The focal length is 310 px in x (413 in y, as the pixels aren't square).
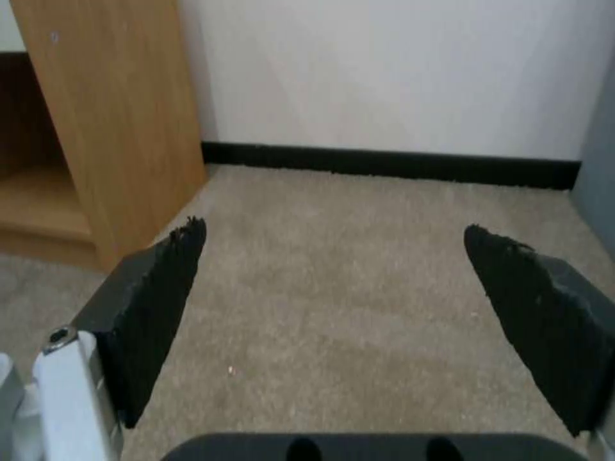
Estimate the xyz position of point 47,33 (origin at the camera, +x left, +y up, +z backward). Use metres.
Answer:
(0.347, 0.197, -0.410)

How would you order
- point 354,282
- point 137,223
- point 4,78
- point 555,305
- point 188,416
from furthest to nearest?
point 4,78, point 137,223, point 354,282, point 188,416, point 555,305

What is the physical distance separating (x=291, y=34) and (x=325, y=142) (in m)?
0.195

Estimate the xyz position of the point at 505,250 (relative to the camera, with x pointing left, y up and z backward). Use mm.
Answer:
(-64, -4, -100)

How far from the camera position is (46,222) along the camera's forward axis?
548 mm

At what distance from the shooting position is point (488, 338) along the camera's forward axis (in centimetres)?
41.4

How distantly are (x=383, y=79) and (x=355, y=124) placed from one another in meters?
0.094

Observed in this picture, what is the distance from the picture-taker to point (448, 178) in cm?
70.9

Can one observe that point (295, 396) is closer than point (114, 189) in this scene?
Yes

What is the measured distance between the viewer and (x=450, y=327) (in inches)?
16.94

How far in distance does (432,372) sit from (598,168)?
0.457m

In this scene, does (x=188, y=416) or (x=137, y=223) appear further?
(x=137, y=223)

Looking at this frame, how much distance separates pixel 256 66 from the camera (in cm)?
72.3

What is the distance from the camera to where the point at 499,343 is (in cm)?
40.7

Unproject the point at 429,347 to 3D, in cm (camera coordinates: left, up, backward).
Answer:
(-15.9, -11.5, -40.9)

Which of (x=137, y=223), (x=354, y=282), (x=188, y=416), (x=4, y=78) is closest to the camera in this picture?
(x=188, y=416)

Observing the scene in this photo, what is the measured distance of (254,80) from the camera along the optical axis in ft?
2.415

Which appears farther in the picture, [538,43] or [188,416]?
[538,43]

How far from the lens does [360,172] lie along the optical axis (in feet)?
2.473

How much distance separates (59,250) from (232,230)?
314 mm

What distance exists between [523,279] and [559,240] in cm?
59.3

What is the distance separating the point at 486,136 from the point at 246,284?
21.59 inches

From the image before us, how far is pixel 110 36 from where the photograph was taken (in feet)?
1.631
